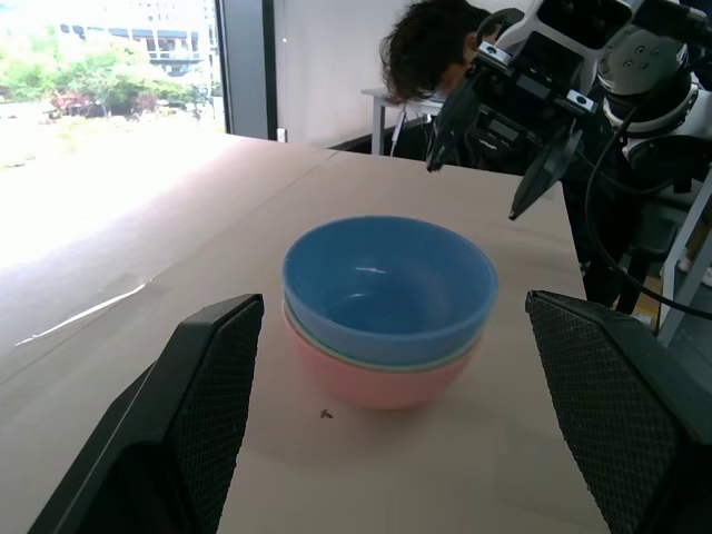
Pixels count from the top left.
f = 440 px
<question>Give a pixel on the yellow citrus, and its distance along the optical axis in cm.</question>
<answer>yellow citrus not visible</answer>
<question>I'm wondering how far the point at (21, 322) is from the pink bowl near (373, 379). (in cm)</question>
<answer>28.4</answer>
